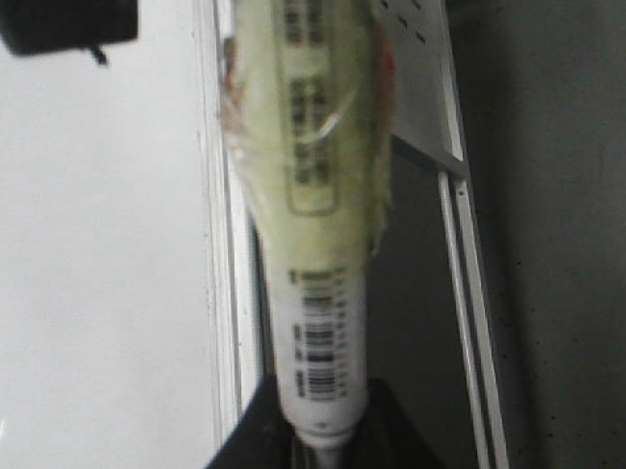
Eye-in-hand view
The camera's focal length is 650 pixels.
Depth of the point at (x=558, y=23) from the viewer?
around 109 centimetres
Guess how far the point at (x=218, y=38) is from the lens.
around 29 centimetres
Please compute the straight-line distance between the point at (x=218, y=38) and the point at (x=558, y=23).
around 95 centimetres
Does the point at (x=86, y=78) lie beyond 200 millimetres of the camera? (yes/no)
yes
